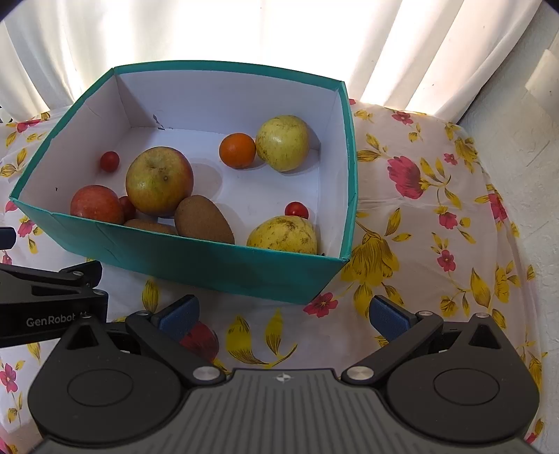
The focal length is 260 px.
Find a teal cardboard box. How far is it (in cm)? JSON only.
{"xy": [185, 106], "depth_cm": 28.2}
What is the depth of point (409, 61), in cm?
30.8
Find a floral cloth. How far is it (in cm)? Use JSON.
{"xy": [435, 244], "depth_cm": 28.7}
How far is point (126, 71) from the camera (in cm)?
22.9
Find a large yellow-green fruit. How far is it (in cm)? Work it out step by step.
Location: (292, 234)
Endpoints: (254, 229), (315, 236)
Size in pixels = sqrt((315 - 254)^2 + (236 - 229)^2) = 61 px
True size ≈ 5.1 cm
Depth = focal length * true size / size in pixels = 260 * 5.1 / 61 = 21.7 cm
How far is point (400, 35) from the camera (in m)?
0.266
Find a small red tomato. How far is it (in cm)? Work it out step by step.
Location: (296, 209)
Endpoints: (286, 207), (308, 211)
Size in pixels = sqrt((308 - 286)^2 + (211 - 207)^2) = 22 px
True size ≈ 2.3 cm
Depth = focal length * true size / size in pixels = 260 * 2.3 / 22 = 27.2 cm
